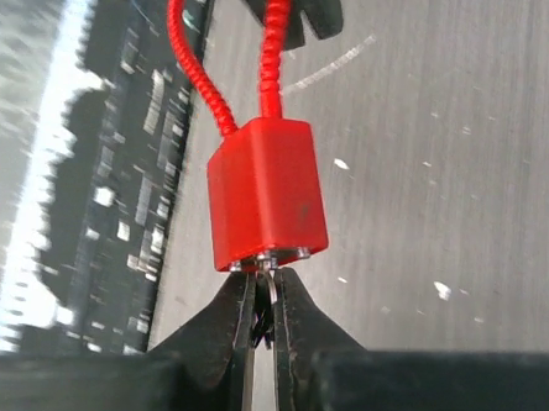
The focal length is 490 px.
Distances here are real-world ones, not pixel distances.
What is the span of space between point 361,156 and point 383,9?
4.35 inches

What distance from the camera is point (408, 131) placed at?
32.9 cm

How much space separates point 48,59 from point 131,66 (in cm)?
8.0

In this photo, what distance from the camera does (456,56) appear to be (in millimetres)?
332

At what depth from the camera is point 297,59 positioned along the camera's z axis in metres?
0.360

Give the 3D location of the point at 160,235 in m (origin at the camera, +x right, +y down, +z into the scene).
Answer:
(-0.085, 0.022, 0.359)

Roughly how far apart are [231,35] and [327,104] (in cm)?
9.7

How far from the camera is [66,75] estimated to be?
1.329 feet

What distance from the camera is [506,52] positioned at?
1.063 ft

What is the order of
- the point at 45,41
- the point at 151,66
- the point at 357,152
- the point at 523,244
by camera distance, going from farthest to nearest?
the point at 45,41, the point at 151,66, the point at 357,152, the point at 523,244

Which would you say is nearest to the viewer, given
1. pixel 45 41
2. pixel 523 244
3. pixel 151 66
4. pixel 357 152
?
pixel 523 244

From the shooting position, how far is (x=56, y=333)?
0.362 m

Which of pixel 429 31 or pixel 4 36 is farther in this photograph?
pixel 4 36

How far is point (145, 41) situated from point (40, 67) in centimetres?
9.8

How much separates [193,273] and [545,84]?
26.7cm

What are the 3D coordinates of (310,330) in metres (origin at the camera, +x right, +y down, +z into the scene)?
(0.007, 0.024, 0.092)

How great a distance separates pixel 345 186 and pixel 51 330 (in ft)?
0.804

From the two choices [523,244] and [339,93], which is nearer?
[523,244]

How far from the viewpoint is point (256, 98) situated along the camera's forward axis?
36.1 cm

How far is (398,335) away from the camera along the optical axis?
305 mm

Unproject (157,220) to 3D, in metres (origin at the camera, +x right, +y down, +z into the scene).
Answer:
(-0.087, 0.011, 0.362)

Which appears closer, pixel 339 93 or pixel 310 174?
pixel 310 174

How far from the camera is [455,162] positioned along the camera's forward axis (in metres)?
0.318
